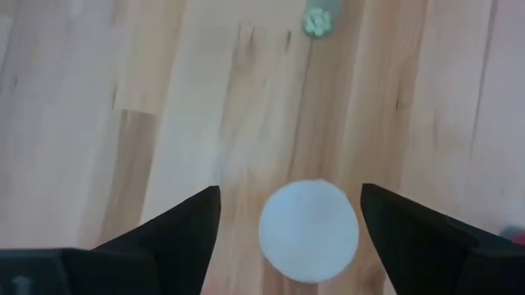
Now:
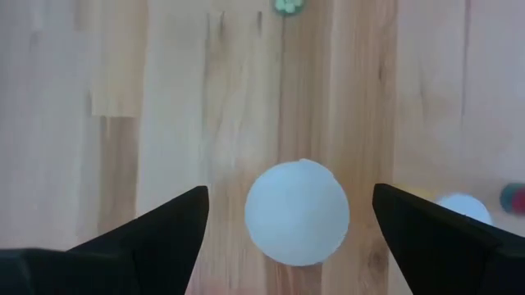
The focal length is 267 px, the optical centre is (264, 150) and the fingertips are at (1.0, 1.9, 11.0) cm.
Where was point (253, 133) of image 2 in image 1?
[268, 147]
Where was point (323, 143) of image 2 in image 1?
[335, 164]
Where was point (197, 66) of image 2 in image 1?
[222, 76]
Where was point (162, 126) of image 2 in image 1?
[180, 128]
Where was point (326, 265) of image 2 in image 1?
[321, 285]
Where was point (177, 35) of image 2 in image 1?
[207, 43]
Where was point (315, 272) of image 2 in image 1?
[309, 291]
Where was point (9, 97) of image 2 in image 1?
[35, 83]
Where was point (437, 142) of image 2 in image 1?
[444, 177]
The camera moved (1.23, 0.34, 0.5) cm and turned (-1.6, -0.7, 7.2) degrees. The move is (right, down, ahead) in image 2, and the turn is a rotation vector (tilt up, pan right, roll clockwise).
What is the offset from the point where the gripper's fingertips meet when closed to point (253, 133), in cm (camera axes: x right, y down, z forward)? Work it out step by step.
In image 1: (268, 147)
Lens distortion: small
Corrected for the turn = (268, 147) rotated by (1.6, 0.7, -7.2) degrees = (270, 139)
Parallax in x = 270 − 253 = 17 px
Pixels from centre = 270 − 264 = 6 px
Depth = (focal length × move right − pixels from centre × move ahead) ÷ parallax = (267 × 1.23 − 6 × 0.5) ÷ 17 = (328.41 − 3) ÷ 17 = 325.41 ÷ 17 = 19.1 cm
Right of the camera = (x − centre x) × depth ÷ focal length = (253 − 264) × 19.1 ÷ 267 = -0.8 cm
Down from the camera = (y − centre y) × depth ÷ focal length = (133 − 150) × 19.1 ÷ 267 = -1.2 cm
From the fingertips = (right, down, depth) − fingertips = (-0.8, -1.2, 19.1) − (1.0, 1.9, 11.0) = (-1.8, -3.1, 8.1) cm
Is that point where the fingertips would close? no
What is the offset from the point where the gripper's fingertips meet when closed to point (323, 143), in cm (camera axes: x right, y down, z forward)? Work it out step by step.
In image 1: (335, 164)
Lens distortion: small
Corrected for the turn = (335, 164) rotated by (1.6, 0.7, -7.2) degrees = (339, 147)
Parallax in x = 339 − 323 = 16 px
Pixels from centre = 339 − 264 = 75 px
Depth = (focal length × move right − pixels from centre × move ahead) ÷ parallax = (267 × 1.23 − 75 × 0.5) ÷ 16 = (328.41 − 37.5) ÷ 16 = 290.91 ÷ 16 = 18.2 cm
Right of the camera = (x − centre x) × depth ÷ focal length = (323 − 264) × 18.2 ÷ 267 = 4.0 cm
Down from the camera = (y − centre y) × depth ÷ focal length = (143 − 150) × 18.2 ÷ 267 = -0.5 cm
From the fingertips = (right, down, depth) − fingertips = (4.0, -0.5, 18.2) − (1.0, 1.9, 11.0) = (3.0, -2.4, 7.2) cm
Is that point where the fingertips would close? no
